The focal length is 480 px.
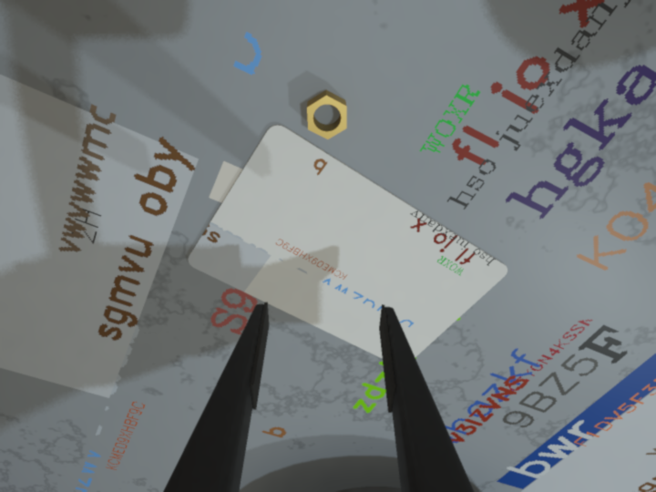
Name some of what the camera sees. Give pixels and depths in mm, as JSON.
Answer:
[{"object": "nut", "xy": [324, 128], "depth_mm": 121}, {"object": "card", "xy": [339, 248], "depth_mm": 144}]

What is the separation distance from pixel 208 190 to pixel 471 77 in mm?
75

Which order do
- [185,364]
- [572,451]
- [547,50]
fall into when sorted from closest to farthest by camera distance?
[547,50] < [185,364] < [572,451]

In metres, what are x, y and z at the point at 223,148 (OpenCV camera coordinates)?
(-0.028, -0.026, 0.127)

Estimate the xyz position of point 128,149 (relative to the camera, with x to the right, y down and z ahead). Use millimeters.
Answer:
(-53, -25, 127)

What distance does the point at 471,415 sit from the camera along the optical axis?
191 mm

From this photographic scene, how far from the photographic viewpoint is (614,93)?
0.394ft

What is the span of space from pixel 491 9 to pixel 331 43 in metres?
0.037

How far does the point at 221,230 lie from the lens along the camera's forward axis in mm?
141

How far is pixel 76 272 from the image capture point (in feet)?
0.491

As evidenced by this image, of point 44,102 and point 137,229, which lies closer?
point 44,102

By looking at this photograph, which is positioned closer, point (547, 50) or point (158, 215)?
point (547, 50)

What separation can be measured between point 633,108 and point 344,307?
98 mm

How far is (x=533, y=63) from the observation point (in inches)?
4.56

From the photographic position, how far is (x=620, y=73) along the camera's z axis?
0.117 m

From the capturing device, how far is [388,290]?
15.4cm

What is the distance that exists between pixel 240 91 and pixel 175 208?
0.130 feet

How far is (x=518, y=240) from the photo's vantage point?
0.145 m
